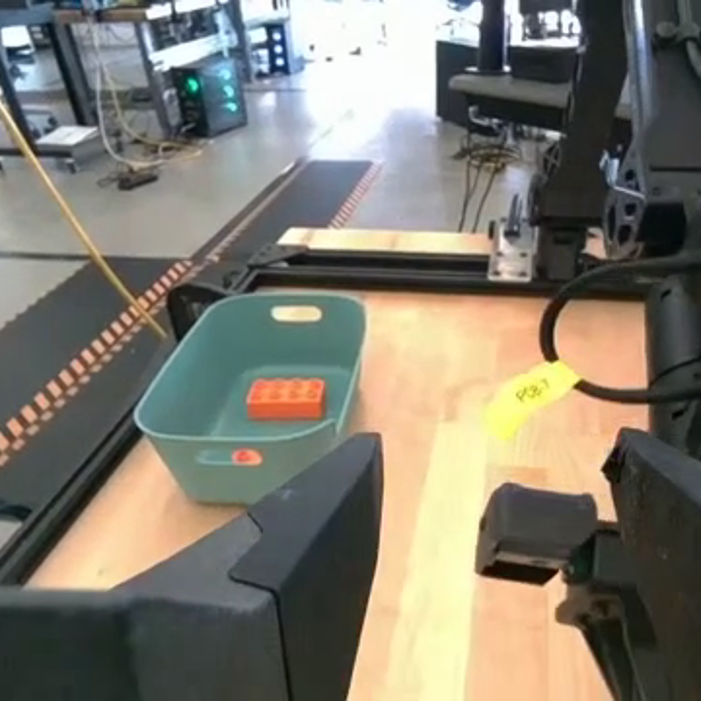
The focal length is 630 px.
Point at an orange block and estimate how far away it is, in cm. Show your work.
Position in the image: (285, 400)
Edge pixels: (248, 399), (324, 399)
Span in pixels = 324 − 248 = 76 px
Physical span ≈ 6.7 cm
Distance from the camera = focal length × physical span / span in pixels = 630 × 6.7 / 76 = 55.5 cm
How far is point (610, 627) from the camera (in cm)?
21.6
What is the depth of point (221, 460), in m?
0.434
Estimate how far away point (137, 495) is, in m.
0.486
